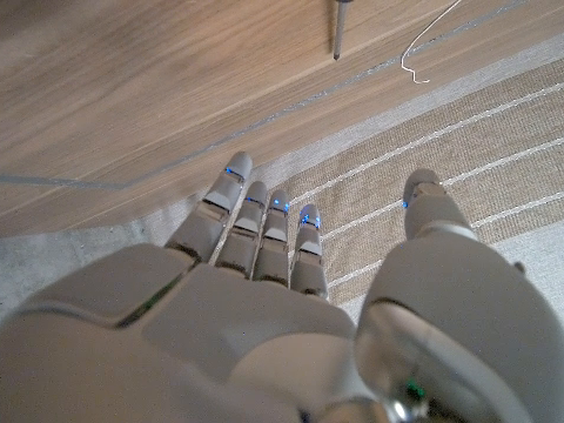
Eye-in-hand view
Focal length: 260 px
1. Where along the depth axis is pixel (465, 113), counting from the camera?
56 cm
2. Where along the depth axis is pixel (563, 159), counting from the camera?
53 cm
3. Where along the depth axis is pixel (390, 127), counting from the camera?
59 cm
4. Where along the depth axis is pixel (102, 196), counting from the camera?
45 cm
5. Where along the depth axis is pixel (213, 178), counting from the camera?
61 cm
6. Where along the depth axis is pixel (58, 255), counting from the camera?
53 cm
